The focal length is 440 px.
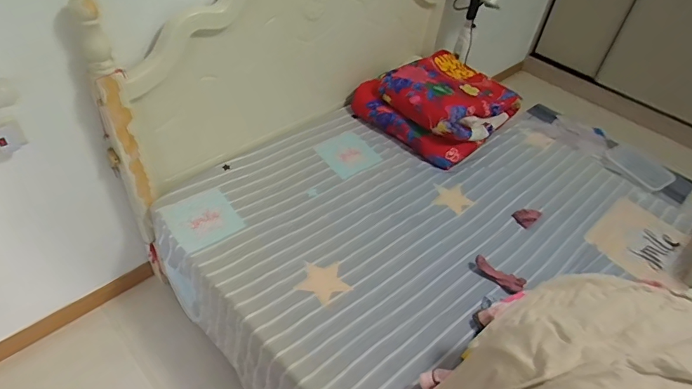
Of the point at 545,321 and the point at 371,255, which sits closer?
the point at 545,321

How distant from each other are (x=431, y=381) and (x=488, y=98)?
3.896ft

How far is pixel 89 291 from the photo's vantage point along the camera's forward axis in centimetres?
159.1

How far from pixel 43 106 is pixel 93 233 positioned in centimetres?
48.3

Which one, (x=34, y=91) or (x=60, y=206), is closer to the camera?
(x=34, y=91)

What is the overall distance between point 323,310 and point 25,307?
3.265 ft

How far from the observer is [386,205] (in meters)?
1.620

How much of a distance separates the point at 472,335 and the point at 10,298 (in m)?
1.417

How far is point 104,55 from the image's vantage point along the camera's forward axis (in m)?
1.105

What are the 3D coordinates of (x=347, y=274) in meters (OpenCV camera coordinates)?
(0.003, 0.246, 1.374)

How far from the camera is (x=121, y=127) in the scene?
1226 millimetres

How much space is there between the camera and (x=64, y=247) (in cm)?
151.9

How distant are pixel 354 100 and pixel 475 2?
0.697 m

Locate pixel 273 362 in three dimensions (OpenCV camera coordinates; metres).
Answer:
(-0.183, 0.425, 1.122)

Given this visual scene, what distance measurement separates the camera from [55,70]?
126.9 cm

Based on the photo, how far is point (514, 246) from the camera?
1506mm

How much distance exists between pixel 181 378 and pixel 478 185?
4.487 ft

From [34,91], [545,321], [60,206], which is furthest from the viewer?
[60,206]

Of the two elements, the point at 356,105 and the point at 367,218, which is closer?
the point at 367,218

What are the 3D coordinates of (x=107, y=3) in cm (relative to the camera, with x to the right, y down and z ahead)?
(-66.4, -53.3, 123.8)

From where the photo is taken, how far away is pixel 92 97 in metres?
1.179

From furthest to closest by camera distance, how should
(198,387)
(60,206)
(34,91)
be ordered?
1. (198,387)
2. (60,206)
3. (34,91)

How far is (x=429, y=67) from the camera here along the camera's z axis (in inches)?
74.79
